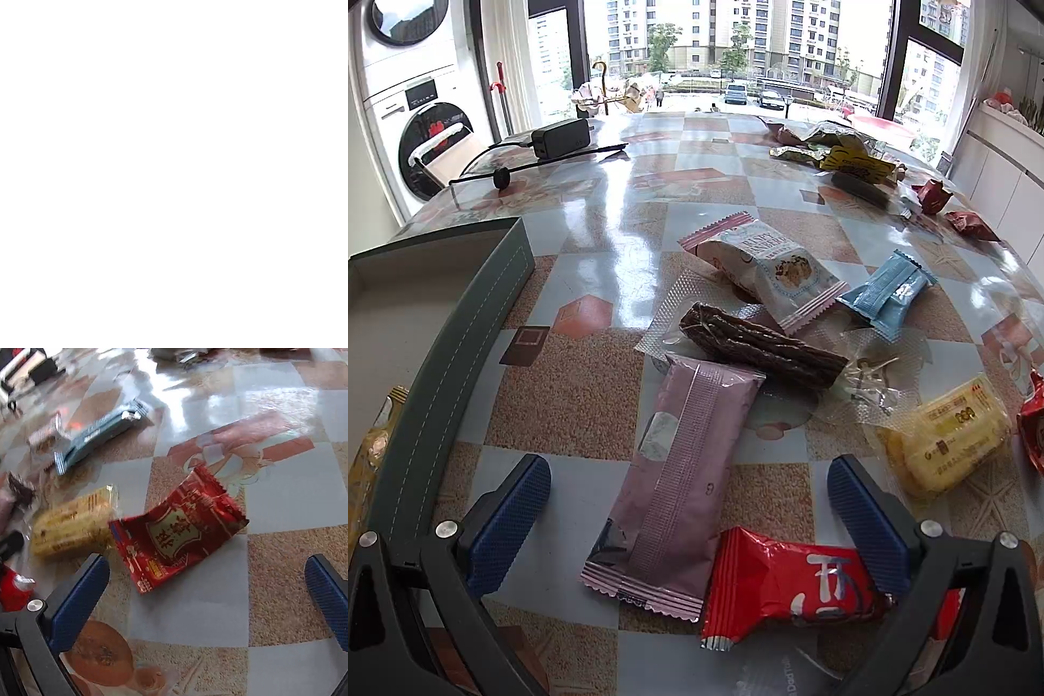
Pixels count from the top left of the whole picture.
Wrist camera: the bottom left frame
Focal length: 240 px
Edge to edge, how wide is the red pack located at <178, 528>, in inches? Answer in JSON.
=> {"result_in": 1.5}
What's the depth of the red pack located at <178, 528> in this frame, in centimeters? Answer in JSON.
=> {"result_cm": 11.8}
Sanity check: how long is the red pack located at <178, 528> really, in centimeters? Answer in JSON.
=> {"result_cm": 7.0}
